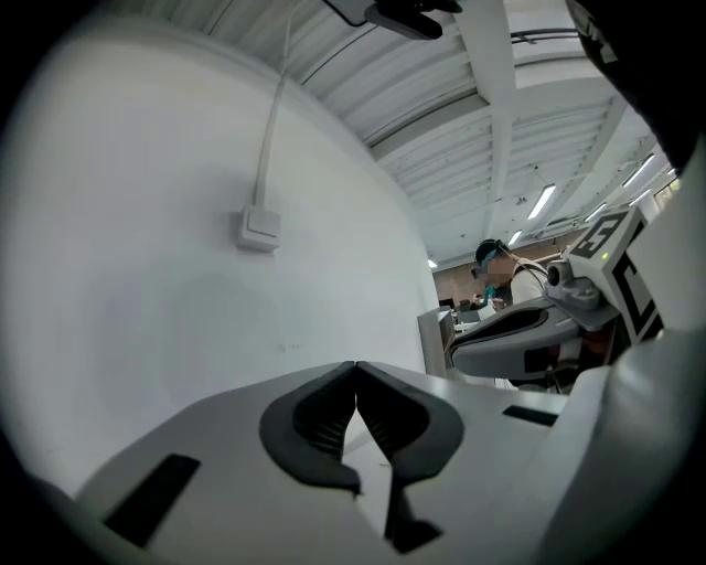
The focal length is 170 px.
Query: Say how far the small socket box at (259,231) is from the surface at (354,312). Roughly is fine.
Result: 369 mm
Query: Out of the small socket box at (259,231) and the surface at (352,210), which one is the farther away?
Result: The surface at (352,210)
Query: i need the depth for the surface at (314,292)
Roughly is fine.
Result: 428 mm
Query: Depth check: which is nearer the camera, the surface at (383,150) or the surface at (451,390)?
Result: The surface at (451,390)
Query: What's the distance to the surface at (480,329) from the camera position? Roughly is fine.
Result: 131 mm
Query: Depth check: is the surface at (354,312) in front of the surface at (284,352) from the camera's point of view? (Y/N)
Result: N
